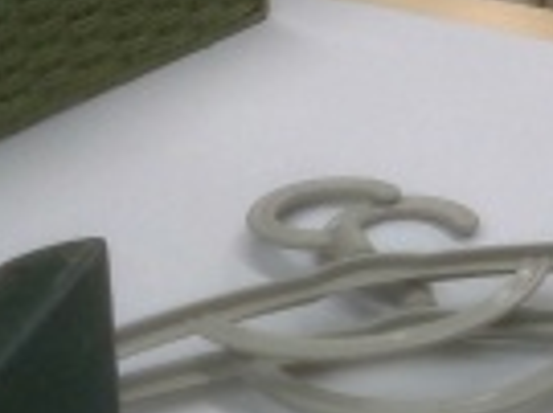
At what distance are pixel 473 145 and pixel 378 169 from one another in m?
0.047

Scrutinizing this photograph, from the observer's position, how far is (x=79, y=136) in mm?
452

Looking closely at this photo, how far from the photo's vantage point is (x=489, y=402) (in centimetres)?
26.4

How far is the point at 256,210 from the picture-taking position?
365 millimetres

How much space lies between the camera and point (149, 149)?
17.08 inches

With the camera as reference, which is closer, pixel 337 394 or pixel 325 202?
pixel 337 394

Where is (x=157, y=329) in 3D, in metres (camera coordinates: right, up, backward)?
(-0.039, -0.041, -0.300)

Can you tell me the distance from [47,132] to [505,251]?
0.824 feet

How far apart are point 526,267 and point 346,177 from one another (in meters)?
0.104

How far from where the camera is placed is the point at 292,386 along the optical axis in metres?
0.280

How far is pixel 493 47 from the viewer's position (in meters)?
0.498

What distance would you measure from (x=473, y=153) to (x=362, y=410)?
16.8 centimetres

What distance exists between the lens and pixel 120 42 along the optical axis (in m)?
0.492

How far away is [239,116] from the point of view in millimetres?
453

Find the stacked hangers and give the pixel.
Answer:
(452, 333)

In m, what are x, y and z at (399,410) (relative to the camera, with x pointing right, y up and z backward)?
(0.038, -0.062, -0.266)
